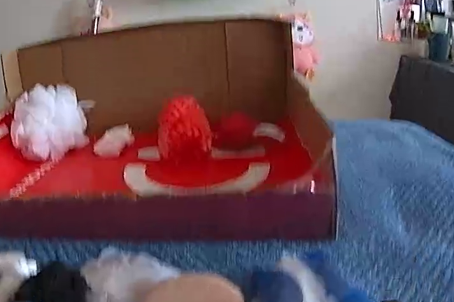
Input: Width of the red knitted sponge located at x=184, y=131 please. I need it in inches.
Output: Approx. 2.1 in
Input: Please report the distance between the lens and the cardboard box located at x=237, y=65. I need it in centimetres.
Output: Approx. 44.5 cm
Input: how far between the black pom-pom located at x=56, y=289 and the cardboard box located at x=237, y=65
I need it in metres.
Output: Approx. 0.350 m
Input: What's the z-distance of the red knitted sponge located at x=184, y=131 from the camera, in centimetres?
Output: Approx. 36.6 cm
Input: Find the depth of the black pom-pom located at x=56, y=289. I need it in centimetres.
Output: Approx. 17.9 cm
